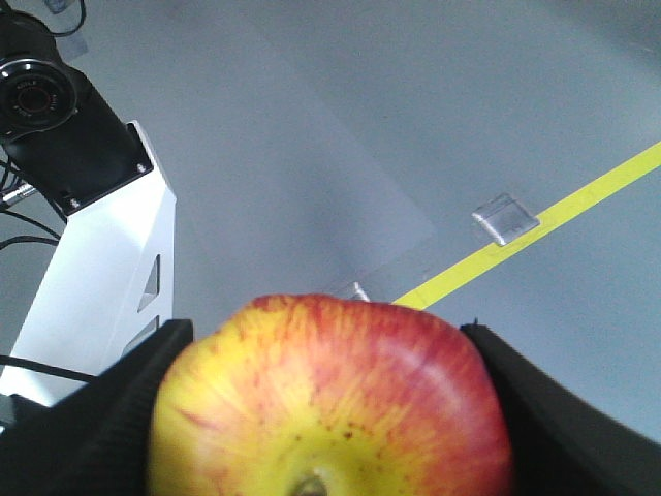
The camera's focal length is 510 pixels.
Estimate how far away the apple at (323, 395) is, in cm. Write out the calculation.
Actual span ≈ 6.0 cm
Edges: (157, 395), (496, 395)
Span in the image = 496 − 157 = 339 px
Depth = focal length × actual span / span in the image = 510 × 6.0 / 339 = 9.0 cm
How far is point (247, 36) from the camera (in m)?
1.85
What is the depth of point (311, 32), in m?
1.82
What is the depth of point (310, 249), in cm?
127.4
